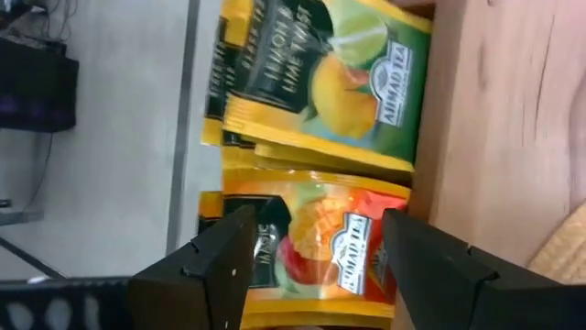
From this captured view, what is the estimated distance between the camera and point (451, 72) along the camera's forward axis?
15.7 centimetres

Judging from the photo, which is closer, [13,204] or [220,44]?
[220,44]

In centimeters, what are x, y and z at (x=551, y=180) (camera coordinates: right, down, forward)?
(11.9, 0.6, 13.6)

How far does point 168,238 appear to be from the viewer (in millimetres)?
1469

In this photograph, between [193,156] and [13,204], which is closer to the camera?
[193,156]

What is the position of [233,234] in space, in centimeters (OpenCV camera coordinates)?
(-1.7, 1.8, 7.9)

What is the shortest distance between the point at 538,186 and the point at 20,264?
313.3cm

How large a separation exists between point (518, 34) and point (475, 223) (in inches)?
3.75

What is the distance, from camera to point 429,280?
0.076m

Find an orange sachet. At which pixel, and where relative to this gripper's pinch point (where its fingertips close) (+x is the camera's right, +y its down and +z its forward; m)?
[322, 240], offset (0.002, 0.012, 0.018)

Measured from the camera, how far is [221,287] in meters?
0.069

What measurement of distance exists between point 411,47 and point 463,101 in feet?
0.174

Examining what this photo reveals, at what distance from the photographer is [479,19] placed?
0.497 feet

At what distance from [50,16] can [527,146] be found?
115.57 inches

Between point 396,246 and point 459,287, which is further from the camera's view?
point 396,246

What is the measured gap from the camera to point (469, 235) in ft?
0.500

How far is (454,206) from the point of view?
0.156 metres

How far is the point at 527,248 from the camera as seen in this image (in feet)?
0.458
